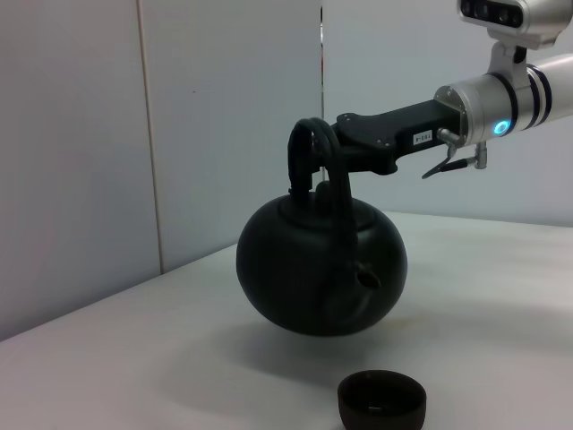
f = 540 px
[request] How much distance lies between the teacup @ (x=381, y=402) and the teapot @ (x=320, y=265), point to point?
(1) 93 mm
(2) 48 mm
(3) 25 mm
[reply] 1
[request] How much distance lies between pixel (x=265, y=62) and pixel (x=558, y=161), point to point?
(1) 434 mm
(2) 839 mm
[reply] 1
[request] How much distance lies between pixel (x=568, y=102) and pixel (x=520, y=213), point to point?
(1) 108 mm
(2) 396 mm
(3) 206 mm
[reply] 2
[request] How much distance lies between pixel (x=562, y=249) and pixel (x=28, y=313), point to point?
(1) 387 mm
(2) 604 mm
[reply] 2
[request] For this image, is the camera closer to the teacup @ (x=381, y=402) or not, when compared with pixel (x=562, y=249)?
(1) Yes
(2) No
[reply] 1
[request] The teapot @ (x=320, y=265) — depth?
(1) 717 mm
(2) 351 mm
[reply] 2
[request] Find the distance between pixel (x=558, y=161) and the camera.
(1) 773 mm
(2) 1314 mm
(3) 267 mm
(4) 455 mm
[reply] 1
